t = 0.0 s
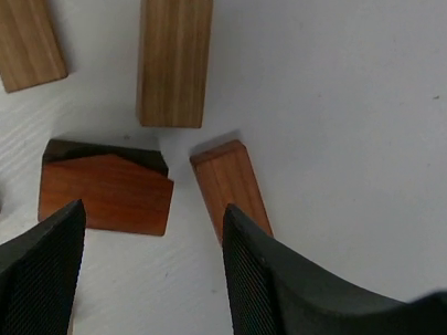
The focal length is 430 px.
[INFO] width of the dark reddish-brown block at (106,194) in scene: 4 centimetres.
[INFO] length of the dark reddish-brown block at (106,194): 6 centimetres.
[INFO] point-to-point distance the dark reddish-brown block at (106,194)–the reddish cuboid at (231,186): 7 centimetres.
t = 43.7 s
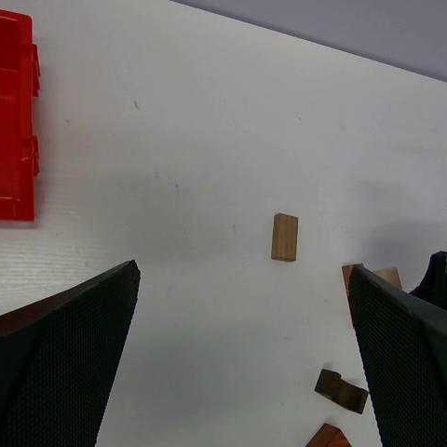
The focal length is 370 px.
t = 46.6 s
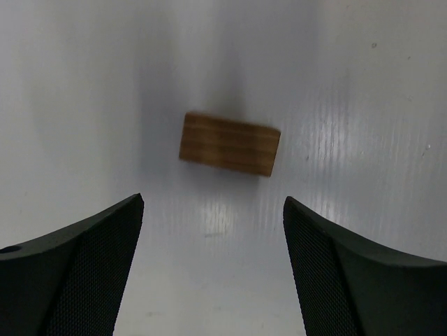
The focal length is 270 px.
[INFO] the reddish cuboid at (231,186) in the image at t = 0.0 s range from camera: 23 centimetres.
